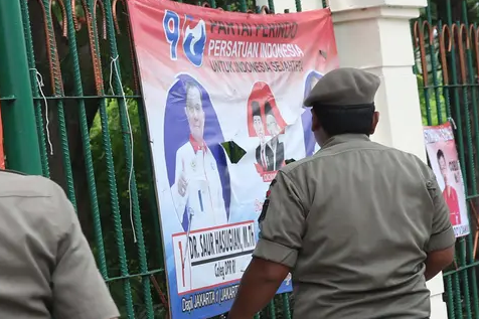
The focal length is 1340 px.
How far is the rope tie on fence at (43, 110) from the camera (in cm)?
431.6
